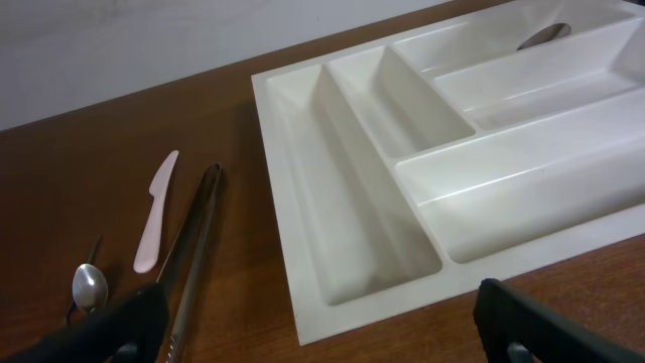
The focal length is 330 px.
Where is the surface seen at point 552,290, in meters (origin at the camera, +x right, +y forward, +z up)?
(0.149, 0.211, -0.071)

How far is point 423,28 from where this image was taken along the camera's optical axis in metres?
0.413

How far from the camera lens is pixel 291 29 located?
0.549m

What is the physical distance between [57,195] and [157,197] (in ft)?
0.475

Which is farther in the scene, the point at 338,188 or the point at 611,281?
the point at 338,188

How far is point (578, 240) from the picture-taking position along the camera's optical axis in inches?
7.18

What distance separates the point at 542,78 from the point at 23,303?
0.553 meters

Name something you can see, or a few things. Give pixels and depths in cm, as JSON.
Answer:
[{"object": "container", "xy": [333, 251], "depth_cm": 26.2}]

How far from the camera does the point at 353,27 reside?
0.573 m

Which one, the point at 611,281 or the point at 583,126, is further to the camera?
the point at 583,126

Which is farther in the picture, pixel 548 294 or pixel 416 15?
pixel 416 15

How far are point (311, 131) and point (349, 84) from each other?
87mm

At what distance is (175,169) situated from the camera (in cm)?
37.8

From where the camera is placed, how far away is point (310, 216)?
290 millimetres

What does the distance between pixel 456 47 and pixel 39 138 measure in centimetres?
62.1

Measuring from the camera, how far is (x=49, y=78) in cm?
51.0

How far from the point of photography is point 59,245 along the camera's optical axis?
32.4 cm

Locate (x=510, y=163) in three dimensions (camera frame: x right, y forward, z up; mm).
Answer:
(158, 276, 16)
